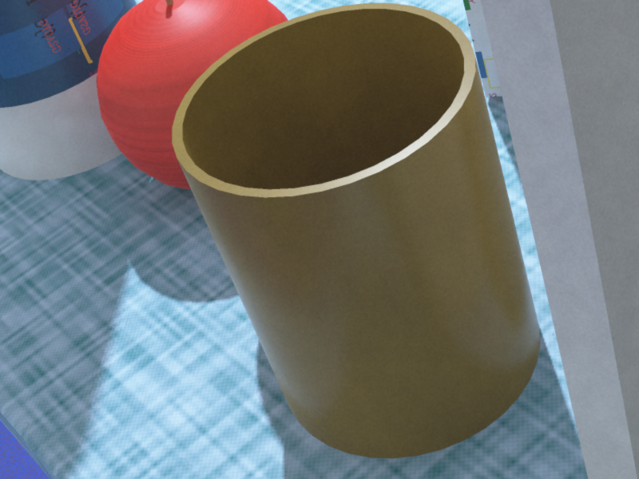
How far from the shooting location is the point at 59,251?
50.1 cm

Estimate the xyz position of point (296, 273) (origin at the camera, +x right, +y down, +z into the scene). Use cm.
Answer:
(-0.6, 0.9, 32.9)

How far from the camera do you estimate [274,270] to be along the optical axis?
0.332 meters

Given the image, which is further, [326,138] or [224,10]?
[224,10]

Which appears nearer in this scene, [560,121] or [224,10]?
[560,121]

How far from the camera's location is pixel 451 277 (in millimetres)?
337

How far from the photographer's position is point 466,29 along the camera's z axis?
1.764ft

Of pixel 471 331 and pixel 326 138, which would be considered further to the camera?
pixel 326 138

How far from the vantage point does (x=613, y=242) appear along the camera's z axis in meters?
0.269

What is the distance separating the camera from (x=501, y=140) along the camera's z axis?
47.5cm

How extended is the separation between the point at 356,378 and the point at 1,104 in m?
0.236

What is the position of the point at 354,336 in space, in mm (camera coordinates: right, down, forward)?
(10, 27, 342)

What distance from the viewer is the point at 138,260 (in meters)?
0.483

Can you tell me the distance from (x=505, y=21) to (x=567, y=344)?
0.093 meters

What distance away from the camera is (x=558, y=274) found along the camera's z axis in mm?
279

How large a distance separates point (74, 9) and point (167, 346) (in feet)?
0.490

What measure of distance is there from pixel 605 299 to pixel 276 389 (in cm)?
16.2
